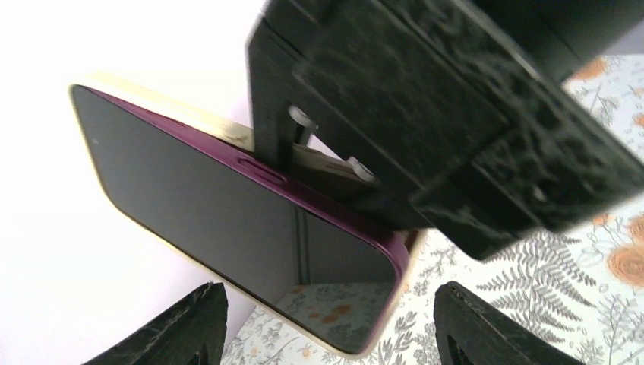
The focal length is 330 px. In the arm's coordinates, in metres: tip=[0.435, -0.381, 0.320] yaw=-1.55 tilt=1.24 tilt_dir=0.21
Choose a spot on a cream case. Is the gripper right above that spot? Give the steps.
Cream case: pixel (163, 103)
Spot straight below the gripper: (353, 318)
Error right in the image ≈ -0.036 m
Error up in the image ≈ 0.059 m
Image right, in the arm's axes = (cos(yaw), sin(yaw)) = (cos(-1.55), sin(-1.55)) = (0.021, -1.000)
Image up, in the arm's axes = (-sin(yaw), cos(yaw)) = (1.000, 0.021)
Move = error right × image right + error up × image up = -0.036 × (0.021, -1.000) + 0.059 × (1.000, 0.021) = (0.058, 0.037) m
Target = tip + move = (0.435, -0.381) + (0.058, 0.037) = (0.493, -0.344) m
Length of the move = √(0.058² + 0.037²) = 0.069 m
Lined up (within 0.02 m)? 0.069 ≥ 0.02, so no
